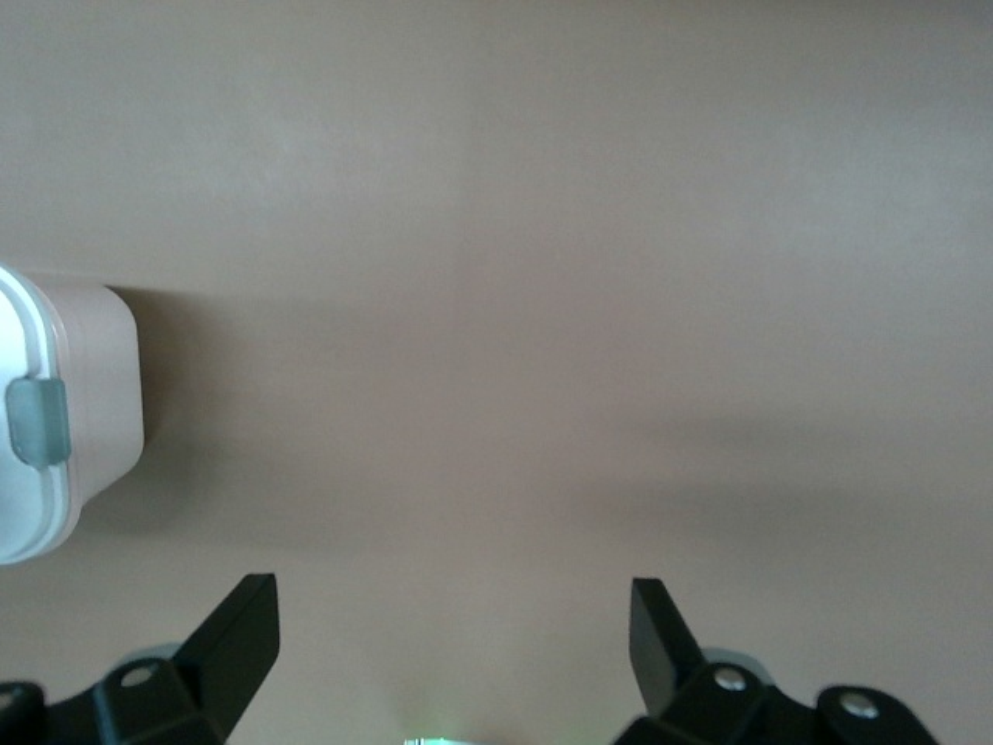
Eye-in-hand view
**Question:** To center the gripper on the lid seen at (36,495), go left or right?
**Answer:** left

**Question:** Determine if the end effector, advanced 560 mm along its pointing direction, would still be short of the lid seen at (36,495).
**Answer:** no

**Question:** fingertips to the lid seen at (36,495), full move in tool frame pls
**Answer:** left by 304 mm; down by 51 mm; forward by 241 mm

